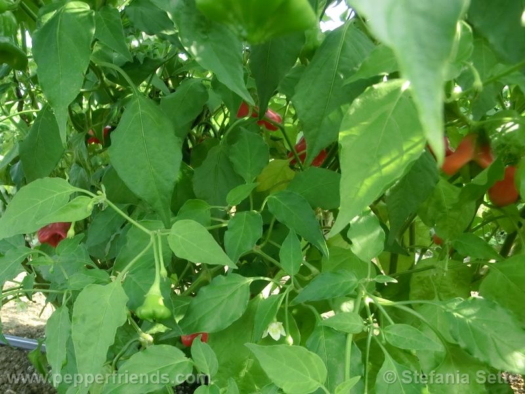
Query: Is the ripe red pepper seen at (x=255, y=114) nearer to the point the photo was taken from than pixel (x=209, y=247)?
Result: Nope
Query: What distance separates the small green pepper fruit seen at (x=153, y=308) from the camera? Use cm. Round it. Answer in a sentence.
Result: The distance between the lens and the small green pepper fruit seen at (x=153, y=308) is 52 cm.
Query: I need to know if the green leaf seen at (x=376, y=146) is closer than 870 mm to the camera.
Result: Yep
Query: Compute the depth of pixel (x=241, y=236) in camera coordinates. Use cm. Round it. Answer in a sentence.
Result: In this image, the depth of pixel (x=241, y=236) is roughly 57 cm.
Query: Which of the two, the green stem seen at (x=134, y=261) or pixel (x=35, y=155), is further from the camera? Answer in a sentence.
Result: Comparing pixel (x=35, y=155) and the green stem seen at (x=134, y=261), the more distant object is pixel (x=35, y=155).
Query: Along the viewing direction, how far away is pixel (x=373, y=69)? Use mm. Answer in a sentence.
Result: Relative to the camera, pixel (x=373, y=69) sits at a depth of 450 mm.
